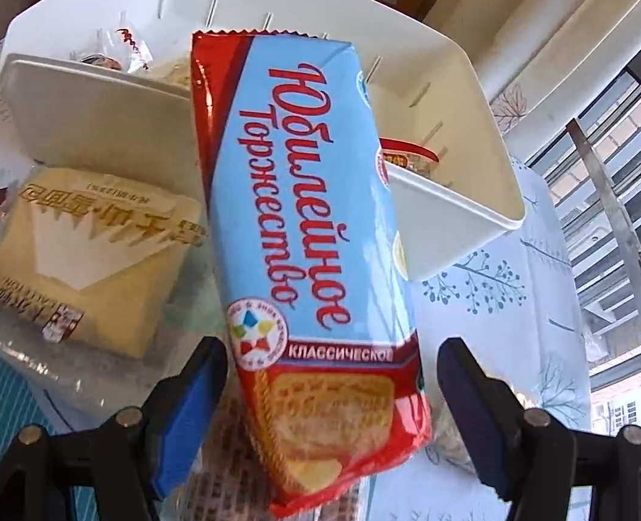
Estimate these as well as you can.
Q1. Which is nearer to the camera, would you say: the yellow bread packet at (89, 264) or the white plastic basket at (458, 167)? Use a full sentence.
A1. Of the yellow bread packet at (89, 264) and the white plastic basket at (458, 167), the one in front from the camera's view is the yellow bread packet.

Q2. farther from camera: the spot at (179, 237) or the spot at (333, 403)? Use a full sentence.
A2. In this photo, of the spot at (179, 237) and the spot at (333, 403), the more distant one is the spot at (179, 237).

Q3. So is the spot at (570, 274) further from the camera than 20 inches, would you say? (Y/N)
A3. N.

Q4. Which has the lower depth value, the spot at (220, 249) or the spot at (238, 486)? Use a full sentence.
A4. Of the spot at (238, 486) and the spot at (220, 249), the one nearer the lens is the spot at (220, 249).

